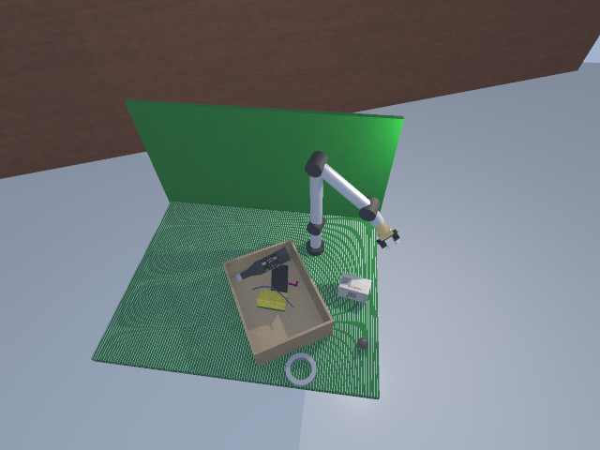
the box at <354, 288> camera depth (metres): 1.34
the bottle at <265, 264> vs the surface at <280, 417> closest: bottle at <265, 264>
the phone at <279, 278> range from camera (metres): 1.42
